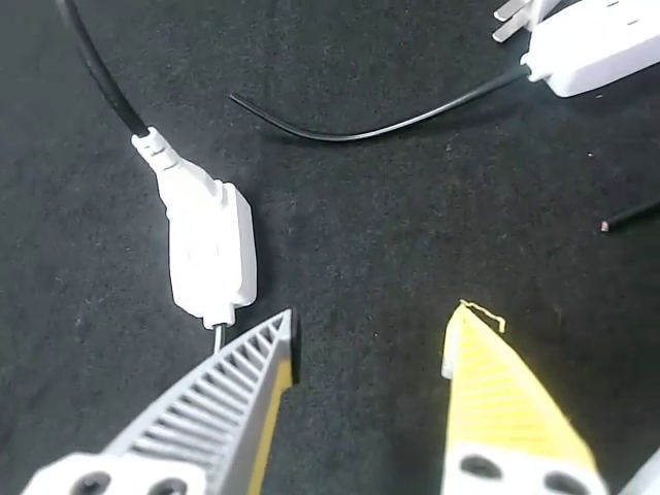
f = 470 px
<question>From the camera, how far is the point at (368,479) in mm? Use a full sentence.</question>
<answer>Along the camera's viewing axis, the point at (368,479) is 149 mm out.</answer>
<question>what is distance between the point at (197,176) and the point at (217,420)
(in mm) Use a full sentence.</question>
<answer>distance from the point at (197,176) to the point at (217,420) is roughly 103 mm</answer>
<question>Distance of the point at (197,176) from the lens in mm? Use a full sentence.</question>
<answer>Measured from the camera, the point at (197,176) is 170 mm away.</answer>
